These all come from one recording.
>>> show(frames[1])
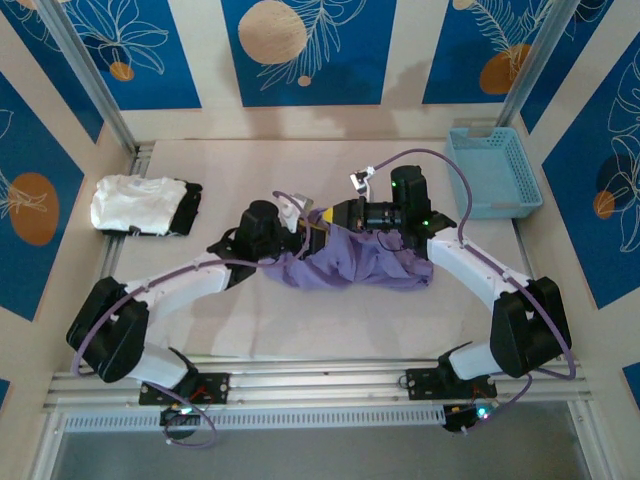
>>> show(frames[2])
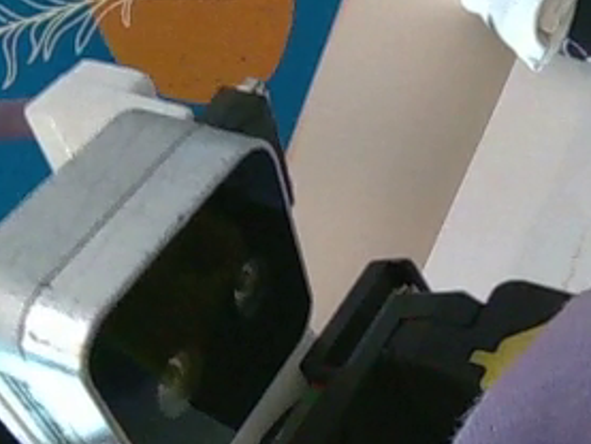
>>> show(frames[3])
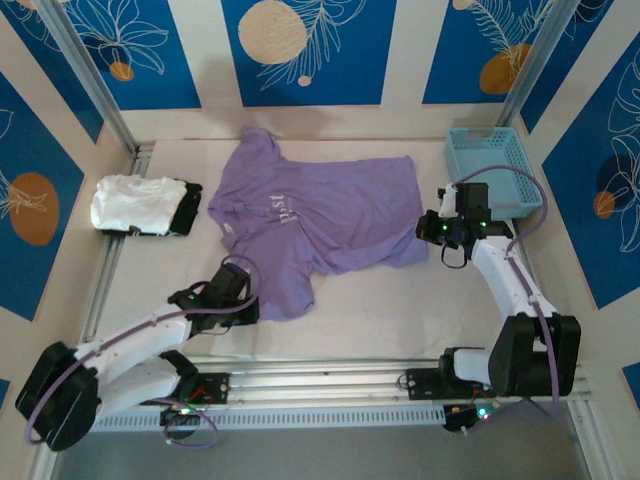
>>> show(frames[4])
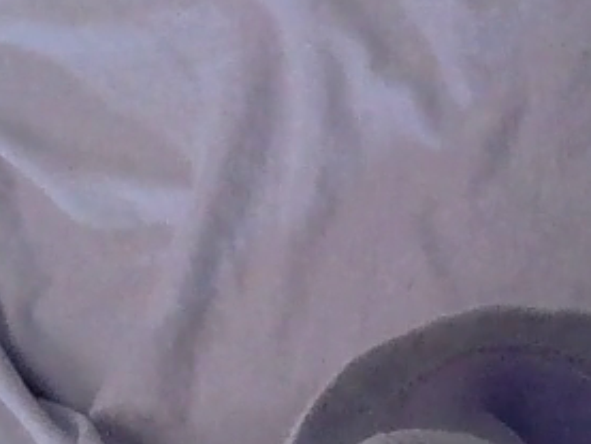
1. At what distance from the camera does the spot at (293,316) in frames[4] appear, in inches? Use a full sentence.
As far as I can tell, the spot at (293,316) in frames[4] is 10.7 inches from the camera.
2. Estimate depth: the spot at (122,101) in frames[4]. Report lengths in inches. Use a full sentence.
The depth of the spot at (122,101) in frames[4] is 13.2 inches.
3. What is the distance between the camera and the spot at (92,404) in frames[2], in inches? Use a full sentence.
The camera depth at the spot at (92,404) in frames[2] is 4.2 inches.
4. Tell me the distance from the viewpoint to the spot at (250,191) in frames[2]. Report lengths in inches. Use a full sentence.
In camera coordinates, the spot at (250,191) in frames[2] has a depth of 4.7 inches.
